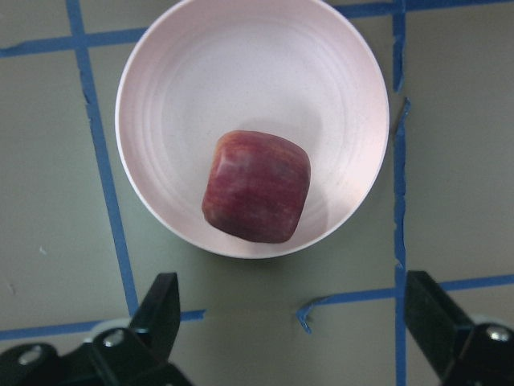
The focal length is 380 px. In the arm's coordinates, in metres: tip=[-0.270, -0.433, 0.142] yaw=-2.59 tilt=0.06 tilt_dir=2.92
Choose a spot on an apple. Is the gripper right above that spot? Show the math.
Apple: pixel (259, 177)
Where the gripper would land: (279, 223)
Offset right in the image ~ -0.011 m
Offset up in the image ~ 0.029 m
Image right, in the arm's axes = (cos(yaw), sin(yaw)) = (cos(-2.59), sin(-2.59)) = (-0.852, -0.524)
Image up, in the arm's axes = (-sin(yaw), cos(yaw)) = (0.524, -0.852)
Move = offset right * image right + offset up * image up = -0.011 * (-0.852, -0.524) + 0.029 * (0.524, -0.852) = (0.025, -0.019) m
New position = tip + move = (-0.270, -0.433) + (0.025, -0.019) = (-0.245, -0.452) m
Distance to move = sqrt(0.025**2 + (-0.019)**2) = 0.031 m
Lined up (within 0.02 m)? 0.031 >= 0.02, so no
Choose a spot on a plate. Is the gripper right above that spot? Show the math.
Plate: pixel (284, 68)
Where the gripper would land: (279, 223)
Offset right in the image ~ 0.010 m
Offset up in the image ~ 0.096 m
Image right, in the arm's axes = (cos(yaw), sin(yaw)) = (cos(-2.59), sin(-2.59)) = (-0.852, -0.524)
Image up, in the arm's axes = (-sin(yaw), cos(yaw)) = (0.524, -0.852)
Move = offset right * image right + offset up * image up = 0.010 * (-0.852, -0.524) + 0.096 * (0.524, -0.852) = (0.042, -0.087) m
New position = tip + move = (-0.270, -0.433) + (0.042, -0.087) = (-0.228, -0.520) m
Distance to move = sqrt(0.042**2 + (-0.087)**2) = 0.097 m
Lined up (within 0.02 m)? 0.097 >= 0.02, so no
